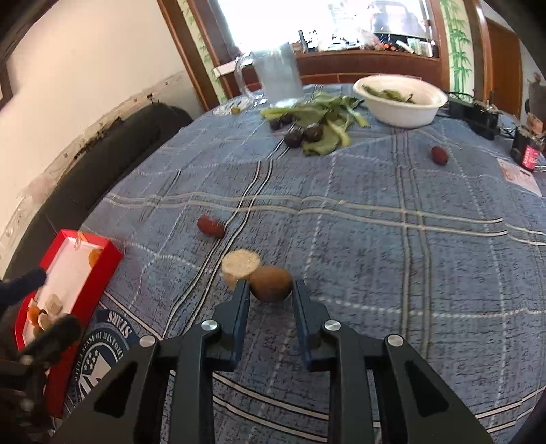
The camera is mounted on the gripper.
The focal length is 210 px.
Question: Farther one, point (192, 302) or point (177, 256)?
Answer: Point (177, 256).

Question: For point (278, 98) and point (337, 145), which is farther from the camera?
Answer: Point (278, 98).

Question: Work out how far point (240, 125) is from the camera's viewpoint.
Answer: 37.4 centimeters.

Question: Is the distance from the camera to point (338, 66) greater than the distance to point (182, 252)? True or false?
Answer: True.

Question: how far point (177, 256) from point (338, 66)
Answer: 98.9 centimeters.

